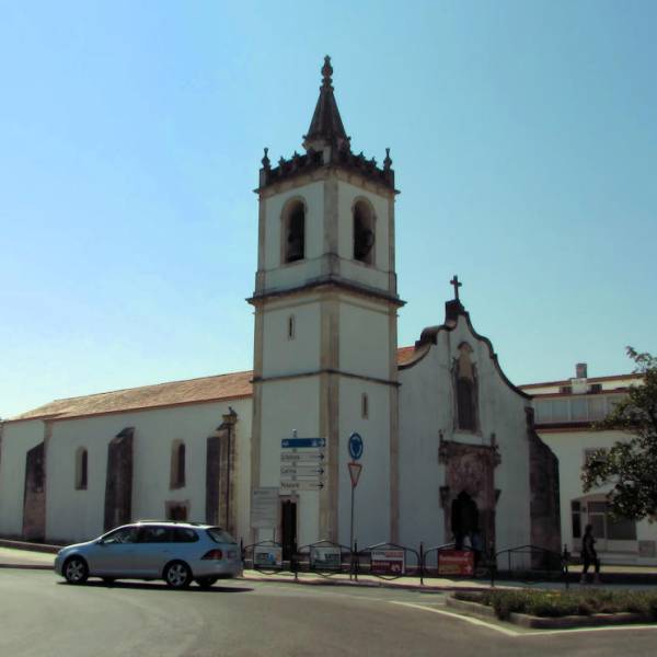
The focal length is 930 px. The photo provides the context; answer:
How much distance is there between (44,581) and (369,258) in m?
16.5

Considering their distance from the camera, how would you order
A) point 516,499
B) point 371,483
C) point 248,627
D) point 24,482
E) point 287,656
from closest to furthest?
point 287,656 → point 248,627 → point 371,483 → point 516,499 → point 24,482

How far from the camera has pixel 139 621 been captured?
1330 centimetres

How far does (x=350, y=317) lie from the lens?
31.5 m

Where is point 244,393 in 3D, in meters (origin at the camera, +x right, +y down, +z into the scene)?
(-3.03, 2.35, 33.72)

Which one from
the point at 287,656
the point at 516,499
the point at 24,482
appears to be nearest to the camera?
the point at 287,656

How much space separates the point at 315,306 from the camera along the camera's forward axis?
3122 centimetres

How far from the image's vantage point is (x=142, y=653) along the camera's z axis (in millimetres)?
10406

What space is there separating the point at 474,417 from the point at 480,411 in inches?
19.1

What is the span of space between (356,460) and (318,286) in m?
6.02

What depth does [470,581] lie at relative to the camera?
23.3 metres

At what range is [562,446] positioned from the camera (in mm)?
46469

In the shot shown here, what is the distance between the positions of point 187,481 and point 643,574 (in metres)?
17.0

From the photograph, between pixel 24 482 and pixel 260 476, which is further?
pixel 24 482

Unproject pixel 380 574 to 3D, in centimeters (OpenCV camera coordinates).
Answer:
(133, 629, 2386)

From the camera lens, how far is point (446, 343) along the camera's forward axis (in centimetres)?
3484

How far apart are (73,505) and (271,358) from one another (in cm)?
1404

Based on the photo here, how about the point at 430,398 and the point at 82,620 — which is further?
the point at 430,398

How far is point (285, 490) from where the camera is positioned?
28125 mm

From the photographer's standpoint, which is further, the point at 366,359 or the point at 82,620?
the point at 366,359

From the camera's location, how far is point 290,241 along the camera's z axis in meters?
33.2

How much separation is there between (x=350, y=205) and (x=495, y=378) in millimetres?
9696

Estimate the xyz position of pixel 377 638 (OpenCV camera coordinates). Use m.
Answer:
(0.62, 3.96, 11.89)
